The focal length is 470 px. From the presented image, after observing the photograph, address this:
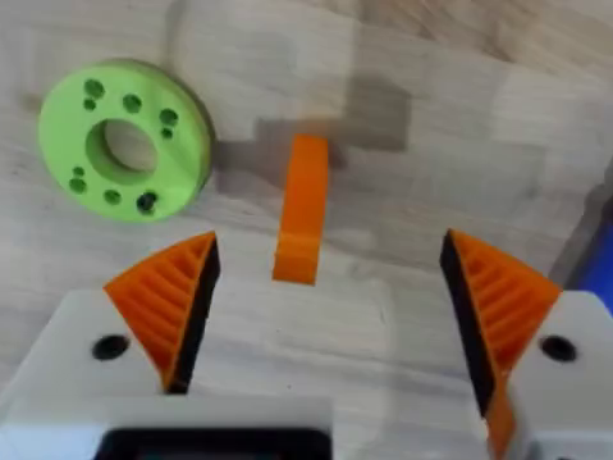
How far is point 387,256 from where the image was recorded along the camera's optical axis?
0.31 meters

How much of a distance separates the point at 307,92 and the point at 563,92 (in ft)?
0.46

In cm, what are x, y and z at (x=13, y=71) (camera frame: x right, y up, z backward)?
(-15.7, 8.5, -25.6)

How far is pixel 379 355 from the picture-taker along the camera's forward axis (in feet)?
1.15

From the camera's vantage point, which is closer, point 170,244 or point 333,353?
point 170,244

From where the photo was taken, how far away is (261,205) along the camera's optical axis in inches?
11.46

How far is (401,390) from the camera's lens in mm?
369

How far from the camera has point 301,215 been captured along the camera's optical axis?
0.21 m

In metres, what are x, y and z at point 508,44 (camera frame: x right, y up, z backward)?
(0.106, 0.097, -0.240)

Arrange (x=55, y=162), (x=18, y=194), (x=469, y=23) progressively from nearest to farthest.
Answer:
(x=469, y=23) → (x=55, y=162) → (x=18, y=194)

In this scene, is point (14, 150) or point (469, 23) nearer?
point (469, 23)

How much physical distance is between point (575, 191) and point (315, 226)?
17.6 centimetres

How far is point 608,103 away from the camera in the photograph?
0.830 ft

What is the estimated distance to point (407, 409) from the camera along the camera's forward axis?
1.247 feet

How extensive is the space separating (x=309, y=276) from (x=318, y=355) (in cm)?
16.0

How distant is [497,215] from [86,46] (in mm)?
254

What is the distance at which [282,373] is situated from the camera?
363mm

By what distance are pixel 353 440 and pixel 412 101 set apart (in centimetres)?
28.9

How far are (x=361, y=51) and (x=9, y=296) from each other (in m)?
0.29

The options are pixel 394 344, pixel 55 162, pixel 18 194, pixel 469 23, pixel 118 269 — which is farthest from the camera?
pixel 394 344

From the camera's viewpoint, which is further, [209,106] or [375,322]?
[375,322]

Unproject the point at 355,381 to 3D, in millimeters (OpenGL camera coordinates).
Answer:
(38, -118, -365)

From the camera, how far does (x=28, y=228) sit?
305mm
